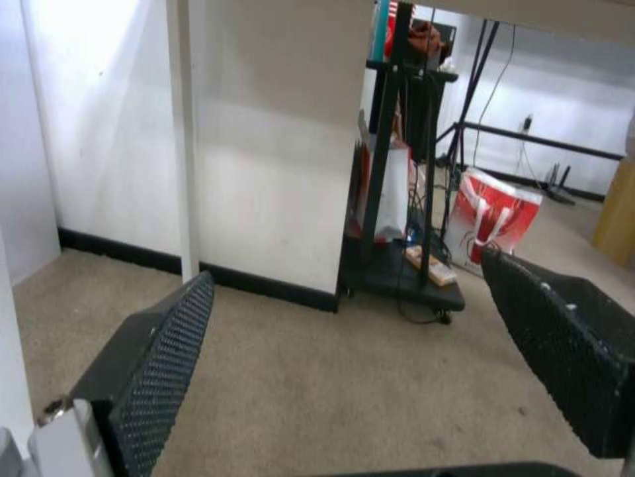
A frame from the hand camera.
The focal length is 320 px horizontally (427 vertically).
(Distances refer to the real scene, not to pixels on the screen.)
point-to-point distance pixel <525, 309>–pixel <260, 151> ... 83.2 centimeters
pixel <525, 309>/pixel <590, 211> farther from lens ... pixel <590, 211>
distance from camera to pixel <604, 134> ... 262.3 centimeters
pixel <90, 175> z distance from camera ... 94.8 centimeters
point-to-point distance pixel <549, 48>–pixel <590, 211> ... 100.4 centimeters
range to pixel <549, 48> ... 247.8 centimeters
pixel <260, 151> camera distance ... 87.0 centimeters
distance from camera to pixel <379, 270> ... 108.7 centimeters
